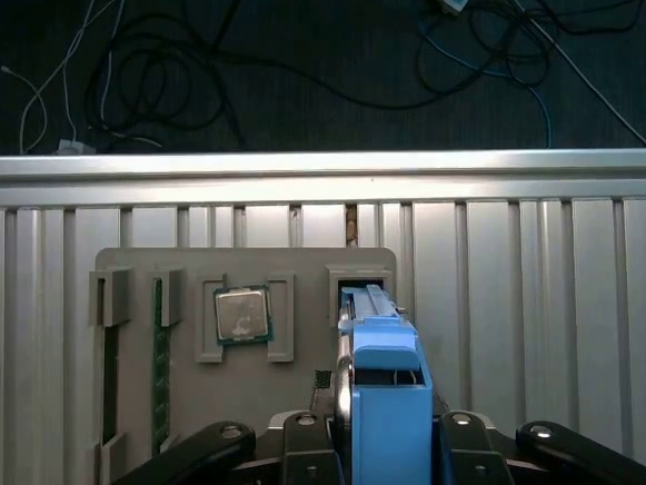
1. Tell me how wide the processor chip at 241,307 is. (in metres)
That'd be about 0.035 metres.
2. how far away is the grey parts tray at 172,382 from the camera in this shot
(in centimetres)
Maybe 29.8 centimetres.
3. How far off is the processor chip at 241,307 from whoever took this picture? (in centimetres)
28.9 centimetres, roughly.
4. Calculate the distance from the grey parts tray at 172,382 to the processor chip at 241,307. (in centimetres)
Estimated: 7.3 centimetres.
